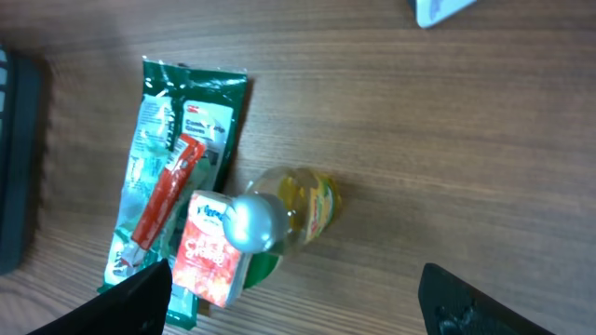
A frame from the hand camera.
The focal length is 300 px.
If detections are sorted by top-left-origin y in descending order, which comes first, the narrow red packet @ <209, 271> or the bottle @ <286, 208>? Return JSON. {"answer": "the narrow red packet"}
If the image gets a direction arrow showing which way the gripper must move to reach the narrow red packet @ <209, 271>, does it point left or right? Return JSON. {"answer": "left"}
